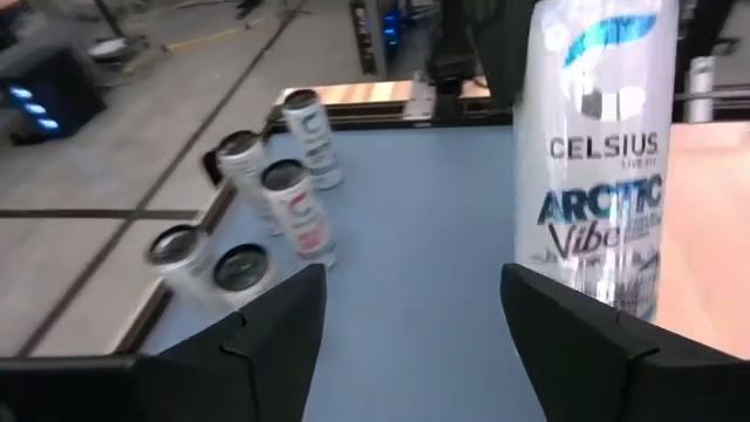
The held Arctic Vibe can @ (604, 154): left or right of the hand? Right for the held Arctic Vibe can @ (604, 154).
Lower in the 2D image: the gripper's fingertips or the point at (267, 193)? In the 2D image, the gripper's fingertips appear lower than the point at (267, 193).
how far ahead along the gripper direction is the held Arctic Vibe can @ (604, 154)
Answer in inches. 2.9 in along the approach axis.
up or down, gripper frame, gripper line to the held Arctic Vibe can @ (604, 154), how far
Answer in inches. 0.9 in up relative to the gripper axis.
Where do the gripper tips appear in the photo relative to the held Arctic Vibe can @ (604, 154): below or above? The gripper tips appear below the held Arctic Vibe can @ (604, 154) in the photo.
